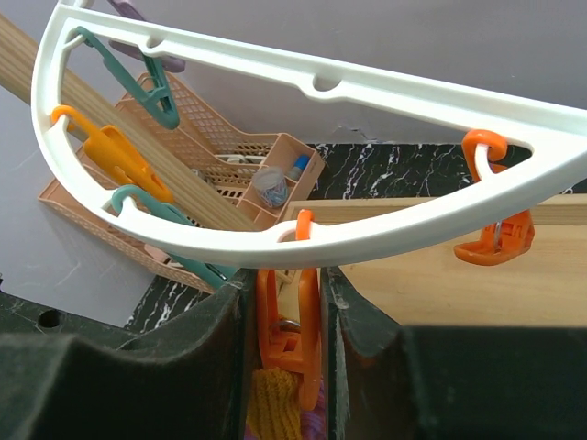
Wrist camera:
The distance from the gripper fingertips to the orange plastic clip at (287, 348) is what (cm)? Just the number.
2.8
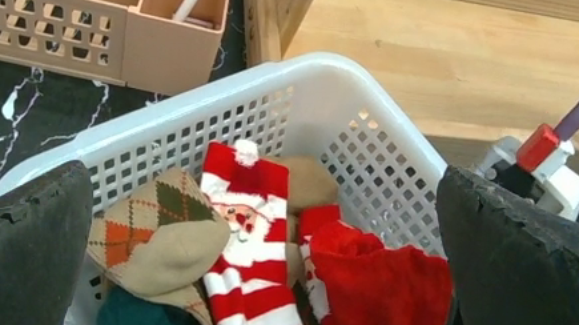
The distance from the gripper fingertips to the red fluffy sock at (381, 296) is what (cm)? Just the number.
22.4
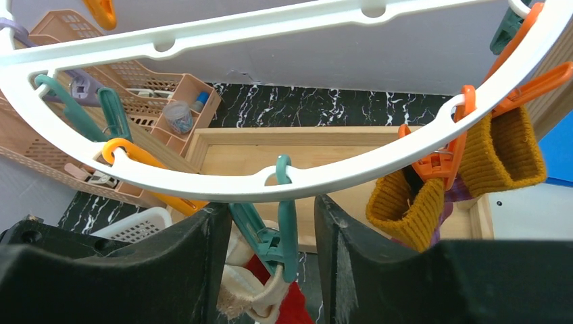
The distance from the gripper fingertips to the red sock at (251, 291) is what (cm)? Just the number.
4.7
